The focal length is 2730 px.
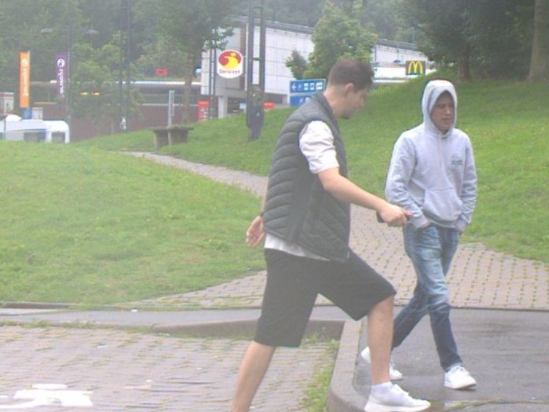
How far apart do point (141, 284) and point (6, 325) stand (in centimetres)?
291

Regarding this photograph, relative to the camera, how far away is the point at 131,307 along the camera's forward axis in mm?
21971

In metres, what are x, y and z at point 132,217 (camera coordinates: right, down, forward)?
(-1.37, 0.10, 26.41)

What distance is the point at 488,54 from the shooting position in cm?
5381

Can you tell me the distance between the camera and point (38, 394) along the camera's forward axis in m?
16.2

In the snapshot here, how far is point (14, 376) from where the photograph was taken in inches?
676

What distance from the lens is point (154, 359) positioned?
59.6 ft

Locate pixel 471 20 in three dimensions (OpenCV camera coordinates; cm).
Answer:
(387, -362, 5366)

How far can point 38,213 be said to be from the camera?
88.2 feet

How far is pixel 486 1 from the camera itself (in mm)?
50847

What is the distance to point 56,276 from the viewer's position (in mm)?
24208

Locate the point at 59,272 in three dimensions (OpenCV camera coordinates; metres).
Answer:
(-1.92, 0.60, 24.32)

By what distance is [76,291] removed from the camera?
2315cm
